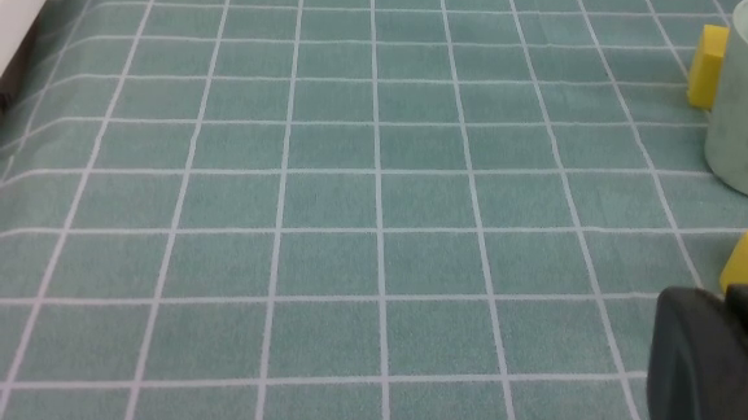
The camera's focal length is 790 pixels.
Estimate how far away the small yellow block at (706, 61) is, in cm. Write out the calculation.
Physical size ≈ 4.9 cm
Edge pixels: (697, 107), (715, 25)
Size in the image = sqrt((715 - 697)^2 + (107 - 25)^2) = 84 px
Depth = focal length * physical size / size in the image = 790 * 4.9 / 84 = 46.1 cm
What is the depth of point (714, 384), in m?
0.085
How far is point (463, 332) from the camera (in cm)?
34.2
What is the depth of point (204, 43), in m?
0.500
